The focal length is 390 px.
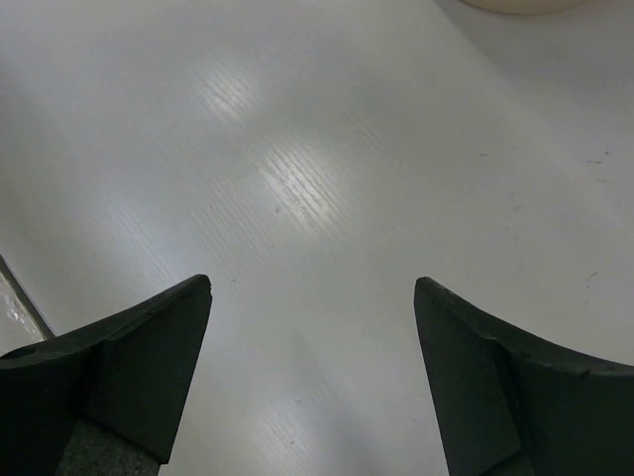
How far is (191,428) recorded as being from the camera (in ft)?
0.931

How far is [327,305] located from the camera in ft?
0.939

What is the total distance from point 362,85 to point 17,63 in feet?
0.964

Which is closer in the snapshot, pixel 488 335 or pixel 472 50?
pixel 488 335

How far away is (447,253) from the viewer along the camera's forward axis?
0.930 ft

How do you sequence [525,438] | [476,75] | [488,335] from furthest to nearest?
[476,75] > [488,335] > [525,438]

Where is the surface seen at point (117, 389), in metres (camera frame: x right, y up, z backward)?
(-0.046, -0.034, -0.086)

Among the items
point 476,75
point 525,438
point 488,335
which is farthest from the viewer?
point 476,75

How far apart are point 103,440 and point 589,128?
0.341m

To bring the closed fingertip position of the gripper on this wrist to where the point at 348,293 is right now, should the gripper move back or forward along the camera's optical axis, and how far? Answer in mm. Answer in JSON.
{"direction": "forward", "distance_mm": 137}

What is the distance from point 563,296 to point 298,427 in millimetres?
211

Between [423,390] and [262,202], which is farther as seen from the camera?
[262,202]

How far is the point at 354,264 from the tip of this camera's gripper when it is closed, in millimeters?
141

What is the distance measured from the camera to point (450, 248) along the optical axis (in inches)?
11.17

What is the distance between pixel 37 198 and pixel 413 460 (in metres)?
0.353

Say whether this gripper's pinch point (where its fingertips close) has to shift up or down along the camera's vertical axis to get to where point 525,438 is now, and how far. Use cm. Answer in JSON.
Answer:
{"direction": "down", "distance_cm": 1.7}

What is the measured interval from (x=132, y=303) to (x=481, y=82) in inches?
12.51

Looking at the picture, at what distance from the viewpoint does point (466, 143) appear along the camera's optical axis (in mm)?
292

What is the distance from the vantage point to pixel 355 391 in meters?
0.278

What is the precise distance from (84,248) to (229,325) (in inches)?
5.23

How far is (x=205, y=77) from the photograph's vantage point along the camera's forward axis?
0.314 meters

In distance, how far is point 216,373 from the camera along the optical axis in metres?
0.287

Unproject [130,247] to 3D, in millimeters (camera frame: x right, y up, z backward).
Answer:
(-153, -10, -302)

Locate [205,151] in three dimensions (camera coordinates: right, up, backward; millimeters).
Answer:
(-95, 66, -307)

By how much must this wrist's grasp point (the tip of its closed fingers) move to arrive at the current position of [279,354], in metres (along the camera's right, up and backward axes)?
(-0.028, -0.068, -0.136)

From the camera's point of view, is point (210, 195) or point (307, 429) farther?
point (210, 195)

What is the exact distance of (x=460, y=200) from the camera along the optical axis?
0.287 metres
